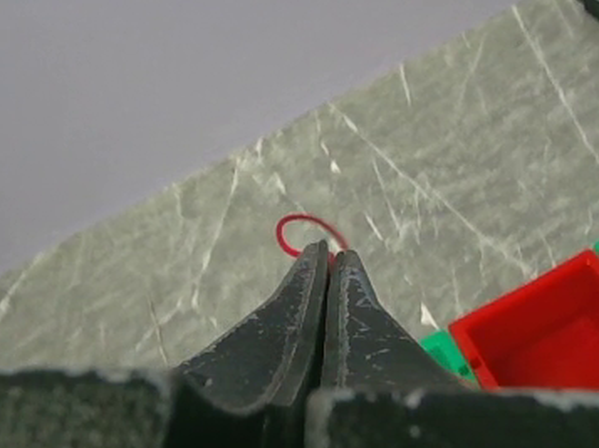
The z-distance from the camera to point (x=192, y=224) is 69.3 centimetres.
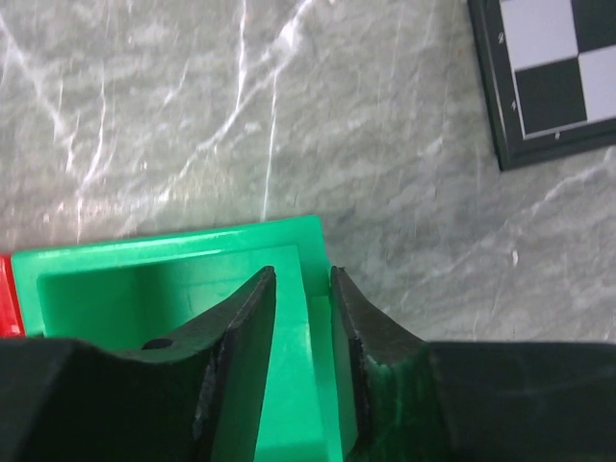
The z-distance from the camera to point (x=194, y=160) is 21.9 centimetres.
